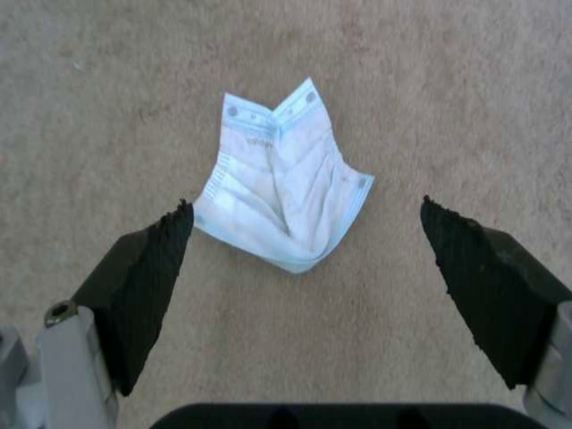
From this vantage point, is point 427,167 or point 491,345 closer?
point 491,345

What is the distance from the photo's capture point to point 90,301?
0.072 meters

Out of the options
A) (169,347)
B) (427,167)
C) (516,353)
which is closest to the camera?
(516,353)

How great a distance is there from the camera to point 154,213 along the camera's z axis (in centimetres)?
21.5

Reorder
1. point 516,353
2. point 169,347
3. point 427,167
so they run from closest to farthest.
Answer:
point 516,353 < point 169,347 < point 427,167

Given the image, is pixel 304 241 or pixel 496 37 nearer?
pixel 304 241

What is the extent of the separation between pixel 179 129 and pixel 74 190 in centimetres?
8.0

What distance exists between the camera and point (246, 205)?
21.2 cm

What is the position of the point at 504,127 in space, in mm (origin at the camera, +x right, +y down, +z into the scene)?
(210, -63, 281)

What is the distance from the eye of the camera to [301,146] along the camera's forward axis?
0.736 feet

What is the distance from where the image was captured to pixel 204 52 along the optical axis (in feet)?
0.781

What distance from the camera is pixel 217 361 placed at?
20.7 centimetres

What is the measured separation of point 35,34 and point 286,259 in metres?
0.226

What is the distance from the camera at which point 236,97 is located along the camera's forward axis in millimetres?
228

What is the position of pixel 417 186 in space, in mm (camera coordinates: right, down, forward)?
(114, -18, 255)

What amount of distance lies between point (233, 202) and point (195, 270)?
0.047 m

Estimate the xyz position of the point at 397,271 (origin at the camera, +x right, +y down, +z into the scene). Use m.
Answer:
(0.091, 0.036, 0.241)

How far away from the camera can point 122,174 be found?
0.702 feet

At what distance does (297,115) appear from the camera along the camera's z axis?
0.227 metres

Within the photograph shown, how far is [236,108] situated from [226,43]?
1.94 inches

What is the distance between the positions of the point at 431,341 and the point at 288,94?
19.4 cm
